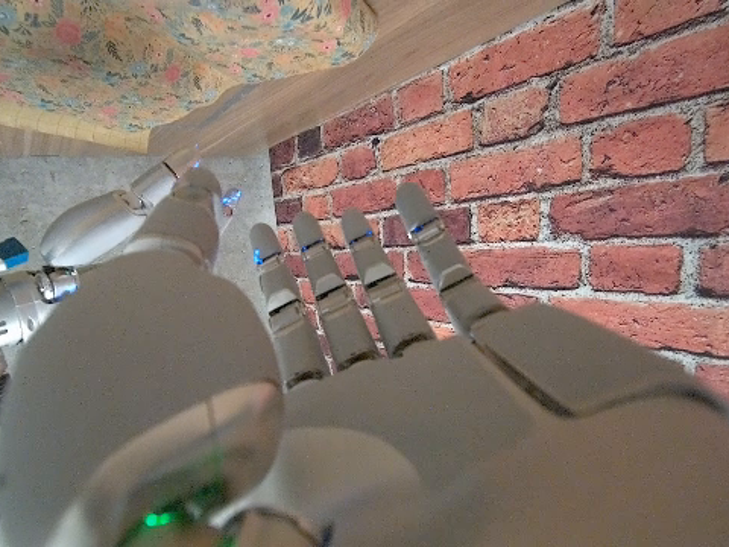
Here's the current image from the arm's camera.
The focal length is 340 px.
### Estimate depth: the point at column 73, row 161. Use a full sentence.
From the lens, the point at column 73, row 161 is about 24.8 in away.

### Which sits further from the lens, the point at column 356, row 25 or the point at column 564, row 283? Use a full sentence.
Of the point at column 564, row 283 and the point at column 356, row 25, the more remote from the camera is the point at column 564, row 283.

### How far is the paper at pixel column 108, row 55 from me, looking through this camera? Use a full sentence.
The paper at pixel column 108, row 55 appears at a camera distance of 12.2 in.

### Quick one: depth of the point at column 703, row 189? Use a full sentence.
The z-distance from the camera to the point at column 703, row 189 is 17.4 in.

